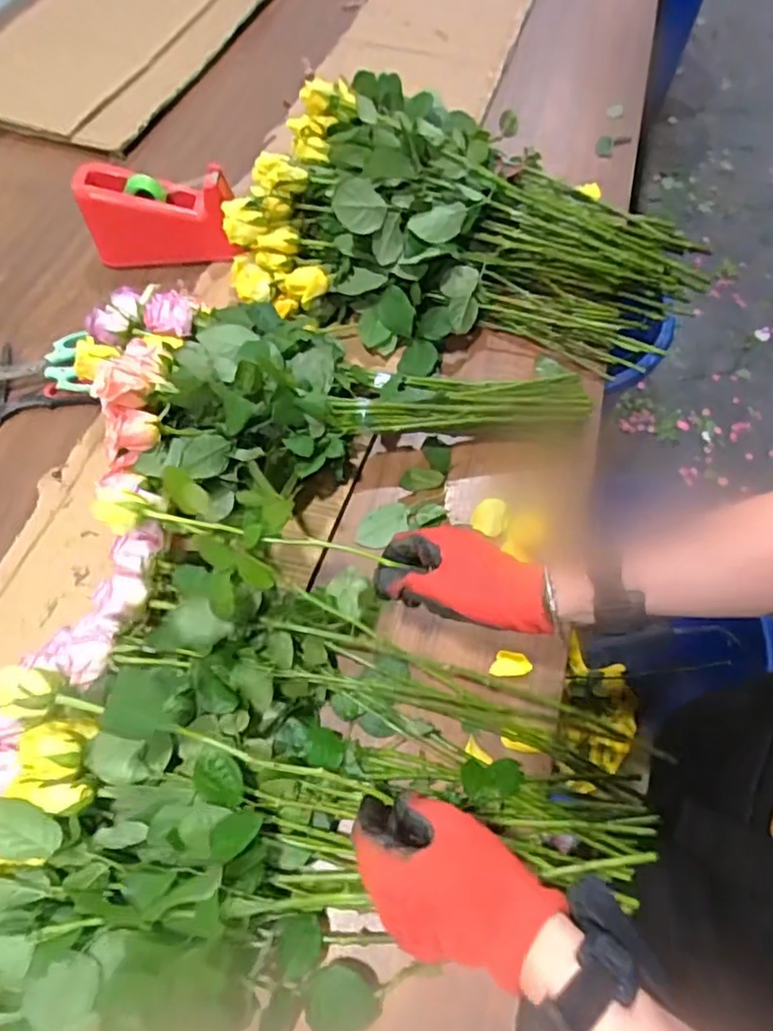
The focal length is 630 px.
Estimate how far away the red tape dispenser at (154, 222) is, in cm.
82.5
